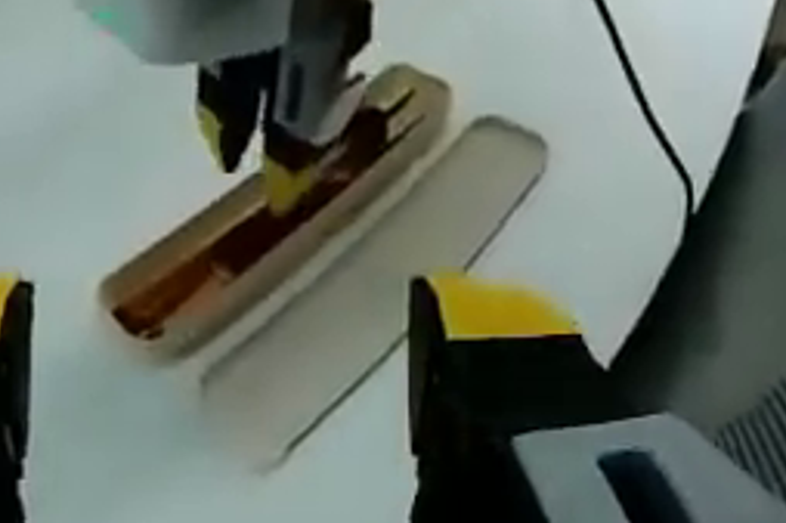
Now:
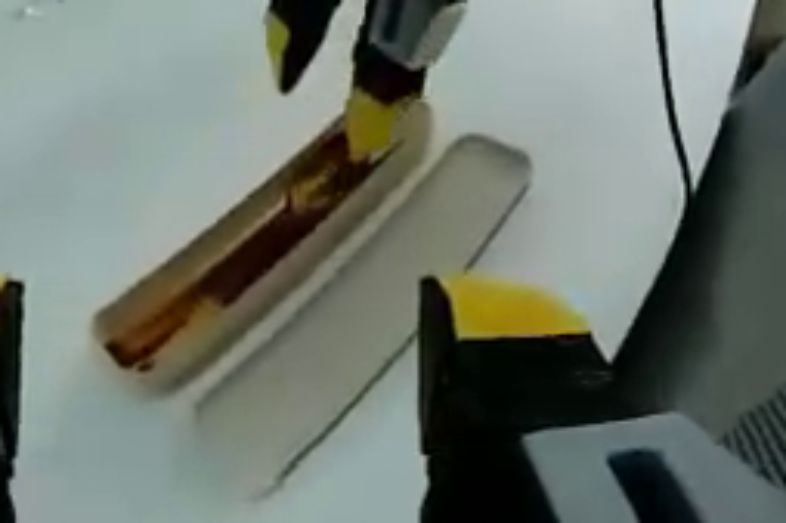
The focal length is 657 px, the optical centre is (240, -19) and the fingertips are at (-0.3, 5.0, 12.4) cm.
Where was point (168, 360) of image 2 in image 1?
[177, 328]
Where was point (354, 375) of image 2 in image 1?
[361, 354]
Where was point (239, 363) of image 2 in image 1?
[247, 336]
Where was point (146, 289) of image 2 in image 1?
[149, 260]
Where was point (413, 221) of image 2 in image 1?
[428, 199]
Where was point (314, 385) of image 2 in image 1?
[322, 360]
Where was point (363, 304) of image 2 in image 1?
[373, 282]
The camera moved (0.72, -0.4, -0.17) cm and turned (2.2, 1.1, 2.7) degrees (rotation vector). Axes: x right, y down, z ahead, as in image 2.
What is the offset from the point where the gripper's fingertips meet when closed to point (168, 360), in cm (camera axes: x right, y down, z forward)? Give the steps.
Same point in image 1: (177, 328)
Lens distortion: too large to triangulate
Depth ~ 28.7 cm
Right of the camera ~ -3.6 cm
Down from the camera ~ 18.9 cm
Offset = (right, down, depth) - fingertips = (-3.6, 18.9, 28.7) - (-0.3, 5.0, 12.4) = (-3.3, 13.9, 16.3) cm
Would the fingertips close on that exact spot? no
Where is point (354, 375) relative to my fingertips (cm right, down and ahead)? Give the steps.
Same point in image 1: (361, 354)
Lens distortion: too large to triangulate
Depth ~ 26.8 cm
Right of the camera ~ 5.4 cm
Down from the camera ~ 18.7 cm
Offset = (right, down, depth) - fingertips = (5.4, 18.7, 26.8) - (-0.3, 5.0, 12.4) = (5.7, 13.7, 14.4) cm
Would the fingertips close on that exact spot? no
